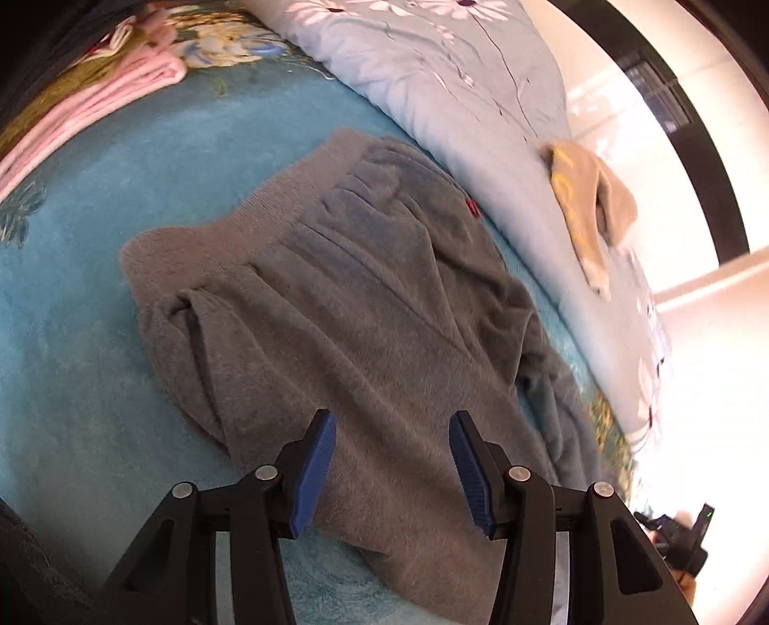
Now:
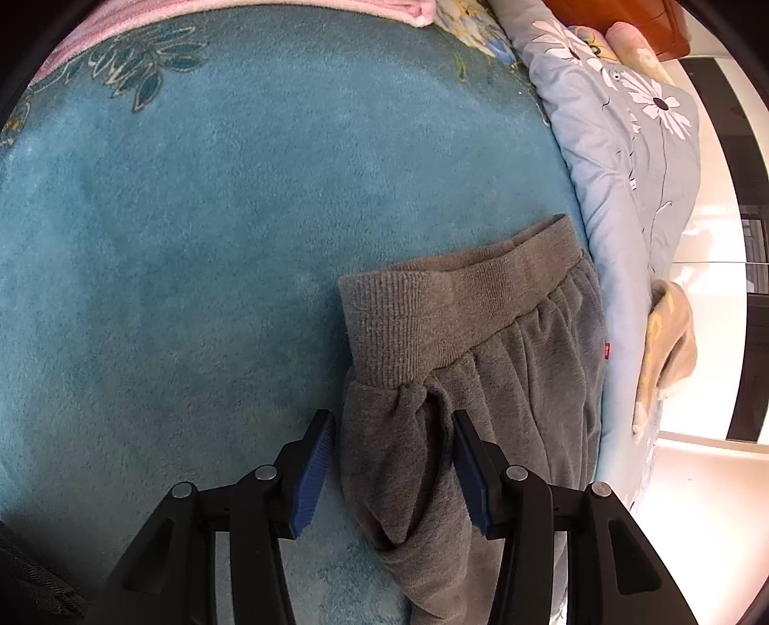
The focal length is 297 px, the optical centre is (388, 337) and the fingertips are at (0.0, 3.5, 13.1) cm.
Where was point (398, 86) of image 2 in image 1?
[163, 135]
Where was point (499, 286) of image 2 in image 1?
[264, 209]
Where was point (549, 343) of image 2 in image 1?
[355, 222]
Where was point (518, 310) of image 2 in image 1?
[295, 213]
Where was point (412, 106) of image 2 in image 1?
[175, 141]
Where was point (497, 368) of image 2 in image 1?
[284, 270]
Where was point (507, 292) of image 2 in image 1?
[275, 208]
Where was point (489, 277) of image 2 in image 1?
[251, 211]
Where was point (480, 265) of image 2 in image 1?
[242, 206]
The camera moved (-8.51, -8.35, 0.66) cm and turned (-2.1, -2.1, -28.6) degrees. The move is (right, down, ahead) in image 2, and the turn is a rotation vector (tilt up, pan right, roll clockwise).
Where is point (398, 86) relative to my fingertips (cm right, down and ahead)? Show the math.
Same point in image 1: (163, 135)
Lens distortion: too large to triangulate
Estimated depth ≈ 13.8 cm
Right of the camera ≈ 0.6 cm
Down from the camera ≈ -16.0 cm
From the fingertips = (right, down, depth) - fingertips = (0.6, -16.0, 13.8) - (0.0, 3.5, 13.1) = (0.6, -19.5, 0.7) cm
Between the fingers? no
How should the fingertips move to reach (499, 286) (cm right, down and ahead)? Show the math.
Same point in image 1: (264, 209)
Lens distortion: too large to triangulate
Estimated depth ≈ 15.3 cm
Right of the camera ≈ 6.1 cm
Down from the camera ≈ -2.8 cm
From the fingertips = (right, down, depth) - fingertips = (6.1, -2.8, 15.3) - (0.0, 3.5, 13.1) = (6.1, -6.3, 2.2) cm
Between the fingers? no
